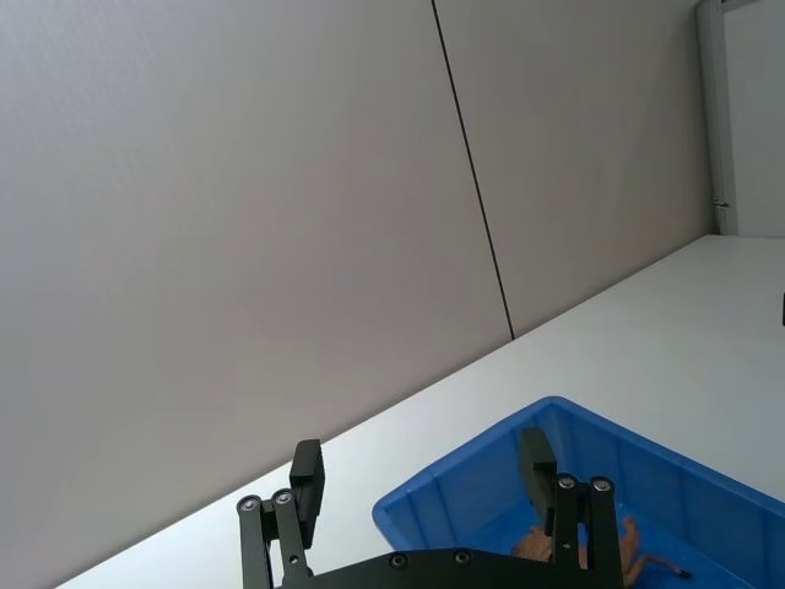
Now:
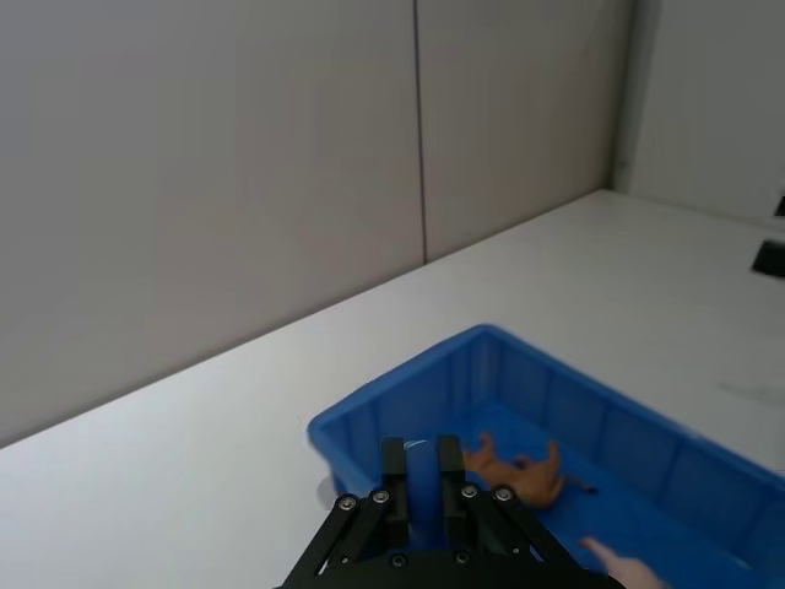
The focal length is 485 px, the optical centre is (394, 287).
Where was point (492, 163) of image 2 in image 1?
[566, 232]
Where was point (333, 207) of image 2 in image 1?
[409, 299]
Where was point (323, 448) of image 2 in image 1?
[385, 529]
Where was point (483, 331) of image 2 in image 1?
[550, 403]
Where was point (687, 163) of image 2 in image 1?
out of view
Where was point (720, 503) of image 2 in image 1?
out of view
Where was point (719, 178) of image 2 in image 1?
out of view
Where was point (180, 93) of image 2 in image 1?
[266, 228]
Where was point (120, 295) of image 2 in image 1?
[233, 398]
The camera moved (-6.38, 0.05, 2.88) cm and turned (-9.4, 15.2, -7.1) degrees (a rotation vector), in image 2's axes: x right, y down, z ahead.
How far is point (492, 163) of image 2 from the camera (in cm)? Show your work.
Match in image 1: (566, 232)
Lens distortion: small
With the camera's turn undone = (566, 232) rotated by (9.4, -15.2, 7.1) degrees = (444, 168)
Disparity in x = 444 - 492 = -48 px
Pixels from centre = 444 - 394 = 50 px
Depth = (focal length * move right - pixels from centre * move ahead) / disparity = (485 * (-6.38) - 50 * 2.88) / (-48) = (-3094.3 - 144) / (-48) = -3238.3 / (-48) = 67.5 cm
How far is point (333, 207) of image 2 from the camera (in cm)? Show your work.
Match in image 1: (409, 299)
Lens distortion: small
With the camera's turn undone = (409, 299) rotated by (9.4, -15.2, 7.1) degrees = (281, 212)
Disparity in x = 281 - 333 = -52 px
Pixels from centre = 281 - 394 = -113 px
Depth = (focal length * move right - pixels from centre * move ahead) / disparity = (485 * (-6.38) - (-113) * 2.88) / (-52) = (-3094.3 - (-325.44)) / (-52) = -2768.86 / (-52) = 53.2 cm
